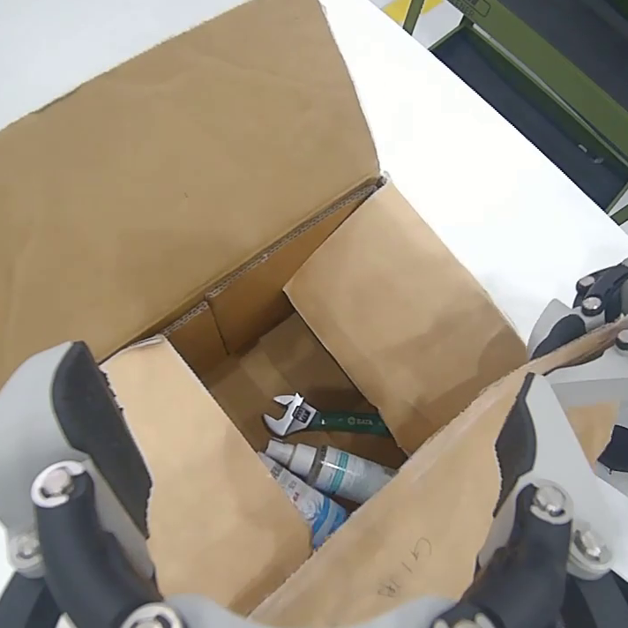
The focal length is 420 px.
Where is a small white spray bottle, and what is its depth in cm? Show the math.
Position in the image: (341, 474)
Edges: (320, 489), (334, 448)
Span in pixels = √((334 − 320)² + (489 − 448)²) = 43 px
Actual span ≈ 3.6 cm
Distance from the camera = focal length × actual span ÷ span in pixels = 420 × 3.6 ÷ 43 = 35.2 cm
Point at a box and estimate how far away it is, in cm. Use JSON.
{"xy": [200, 215], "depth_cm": 23.9}
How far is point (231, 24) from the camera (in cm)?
20.6
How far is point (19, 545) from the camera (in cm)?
8.0
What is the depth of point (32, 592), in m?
0.077
